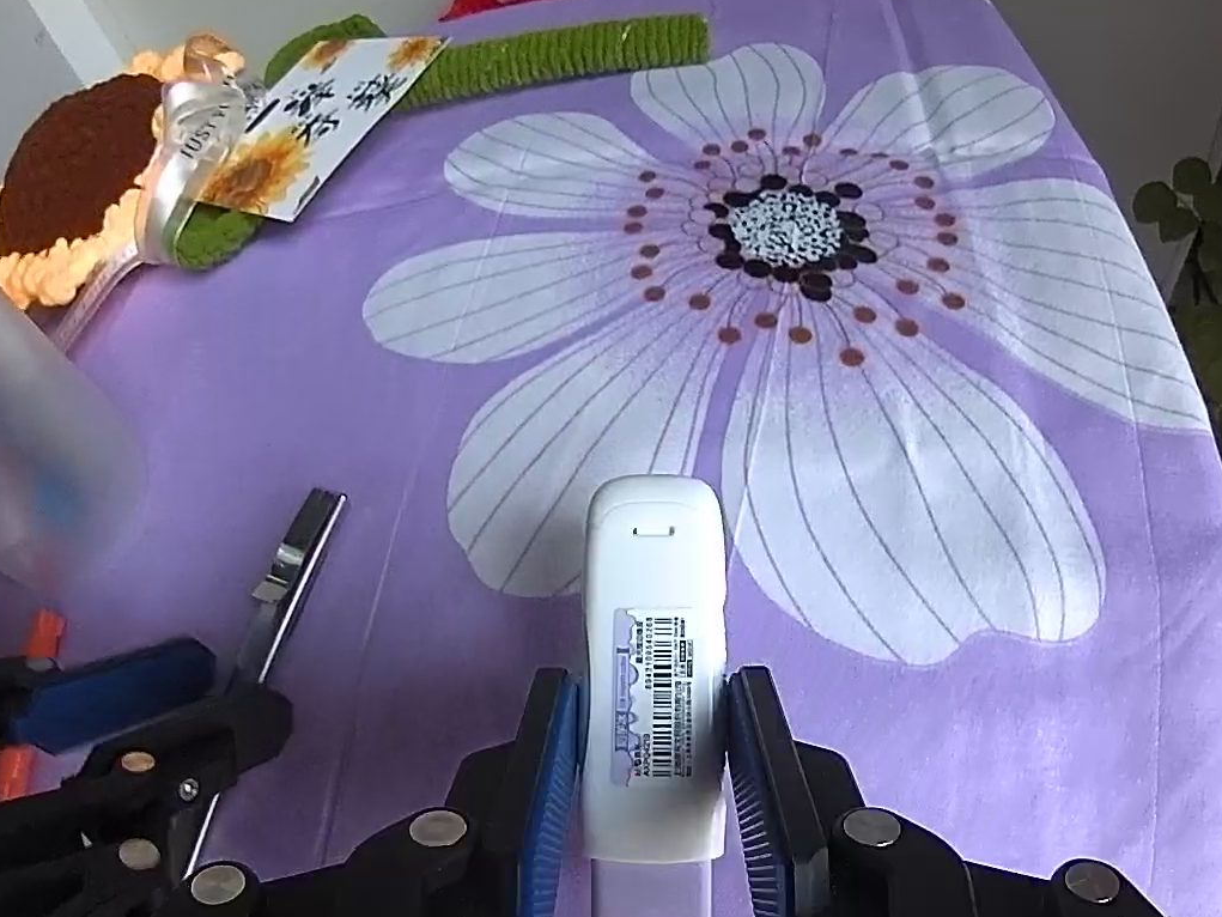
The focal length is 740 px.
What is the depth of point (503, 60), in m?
0.258
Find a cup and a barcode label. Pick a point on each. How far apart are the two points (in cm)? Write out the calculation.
Cup: at (56, 504), depth ≈ 16.9 cm
Barcode label: at (655, 666), depth ≈ 11.5 cm
Difference across the image ≈ 18.2 cm
Depth difference = 16.9 - 11.5 = 5.4 cm
Distance = √(difference across the image² + depth difference²) = √(18.2² + 5.4²) = 19.0 cm
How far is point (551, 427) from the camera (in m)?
0.184
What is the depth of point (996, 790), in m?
0.122
